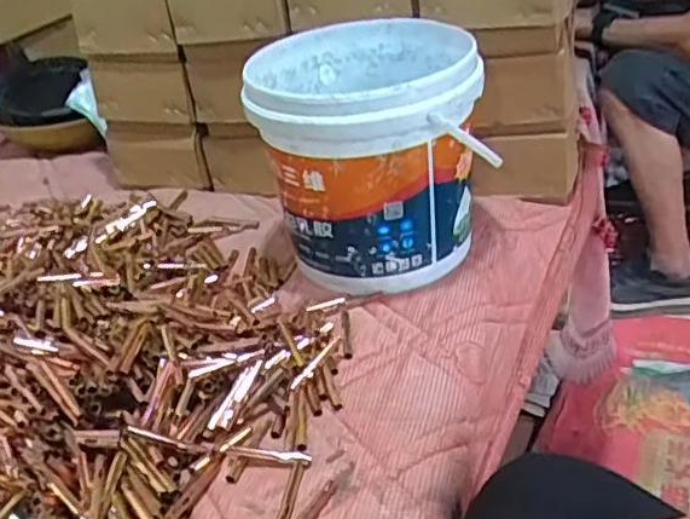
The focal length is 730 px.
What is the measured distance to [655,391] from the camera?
1.203 metres

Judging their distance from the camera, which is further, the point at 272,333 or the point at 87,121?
the point at 87,121

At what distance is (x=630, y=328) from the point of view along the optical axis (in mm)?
1346

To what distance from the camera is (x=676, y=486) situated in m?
1.025

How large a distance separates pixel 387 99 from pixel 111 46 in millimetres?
420

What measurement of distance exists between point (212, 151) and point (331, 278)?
0.893ft

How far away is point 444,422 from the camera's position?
20.77 inches

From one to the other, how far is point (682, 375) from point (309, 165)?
0.919 meters

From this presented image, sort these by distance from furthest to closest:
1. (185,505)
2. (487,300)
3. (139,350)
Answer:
(487,300) → (139,350) → (185,505)

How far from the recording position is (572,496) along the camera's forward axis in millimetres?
433

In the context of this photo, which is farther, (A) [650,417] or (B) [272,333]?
(A) [650,417]

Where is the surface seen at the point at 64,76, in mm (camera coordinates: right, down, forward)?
(-394, -256, 1041)

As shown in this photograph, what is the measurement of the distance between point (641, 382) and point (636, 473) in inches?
8.08

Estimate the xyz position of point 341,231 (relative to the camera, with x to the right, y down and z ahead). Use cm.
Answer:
(-0.3, -2.4, 64.0)

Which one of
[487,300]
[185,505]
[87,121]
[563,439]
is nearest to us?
[185,505]

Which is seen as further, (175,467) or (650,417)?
(650,417)

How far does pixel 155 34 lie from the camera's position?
804 mm

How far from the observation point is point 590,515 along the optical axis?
41.7cm

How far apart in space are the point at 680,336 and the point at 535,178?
71.0cm

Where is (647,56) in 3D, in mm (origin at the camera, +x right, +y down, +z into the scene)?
(519, -349, 1238)

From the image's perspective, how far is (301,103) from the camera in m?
0.568

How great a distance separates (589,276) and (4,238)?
782mm

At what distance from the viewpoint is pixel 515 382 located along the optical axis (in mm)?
666
